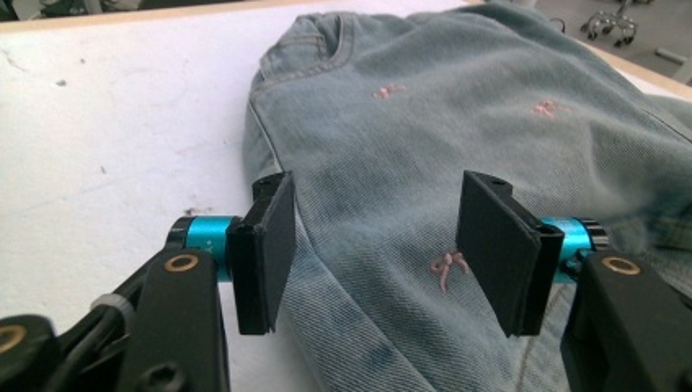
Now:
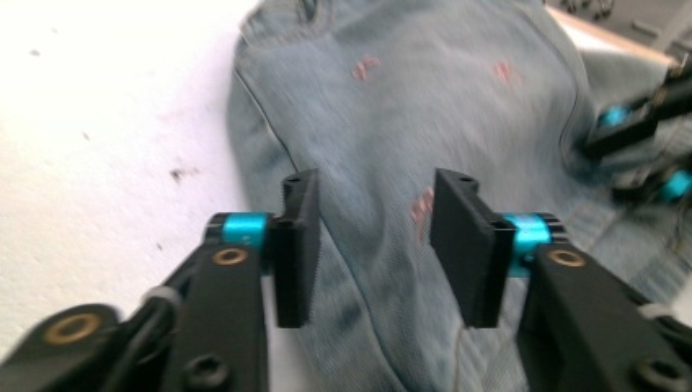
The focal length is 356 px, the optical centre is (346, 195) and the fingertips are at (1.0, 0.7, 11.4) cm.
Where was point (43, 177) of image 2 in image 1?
[57, 213]
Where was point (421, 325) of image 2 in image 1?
out of view
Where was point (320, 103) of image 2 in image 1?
[335, 129]
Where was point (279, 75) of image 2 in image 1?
[292, 110]
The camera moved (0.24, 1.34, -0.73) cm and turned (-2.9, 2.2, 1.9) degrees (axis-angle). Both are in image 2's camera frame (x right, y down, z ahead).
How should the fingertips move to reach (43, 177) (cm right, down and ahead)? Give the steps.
In image 1: (57, 213)
Lens distortion: small
With the camera's turn undone = (57, 213) rotated by (2.9, -2.2, -1.9) degrees = (35, 205)
Parallax in y = 205 - 177 = 28 px
Pixels from centre = 205 - 195 = 10 px
Depth = (focal length × move down - pixels from centre × move ahead) / parallax = (356 × 1.34 - 10 × (-0.73)) / 28 = (477.04 - (-7.3)) / 28 = 484.34 / 28 = 17.3 cm
Right of the camera ≈ -14.9 cm
Down from the camera ≈ -0.9 cm
From the fingertips = (right, down, depth) - fingertips = (-14.9, -0.9, 17.3) - (1.0, 0.7, 11.4) = (-15.9, -1.6, 5.9) cm
If I closed now, would that point be between the fingertips? no
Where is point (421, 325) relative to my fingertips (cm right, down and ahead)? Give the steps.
In image 1: out of view, so can't triangulate
Depth by eye ≈ 12.3 cm
Right of the camera = (x - centre x) × depth / focal length = (421 - 346) × 12.3 / 356 = 2.6 cm
Down from the camera = (y - centre y) × depth / focal length = (325 - 195) × 12.3 / 356 = 4.5 cm
From the fingertips = (right, down, depth) - fingertips = (2.6, 4.5, 12.3) - (1.0, 0.7, 11.4) = (1.6, 3.8, 0.9) cm
If I closed now, would that point be between the fingertips? no
